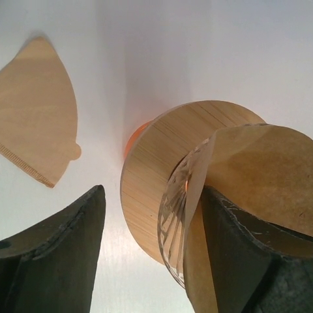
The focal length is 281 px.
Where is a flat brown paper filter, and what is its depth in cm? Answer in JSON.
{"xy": [25, 107], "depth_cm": 28.7}
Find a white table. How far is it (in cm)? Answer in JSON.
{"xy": [243, 53], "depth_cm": 32.7}
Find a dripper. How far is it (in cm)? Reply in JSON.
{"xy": [158, 163], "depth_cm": 17.9}
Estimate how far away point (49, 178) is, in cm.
30.3
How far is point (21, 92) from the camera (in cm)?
28.4
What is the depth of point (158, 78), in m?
0.311
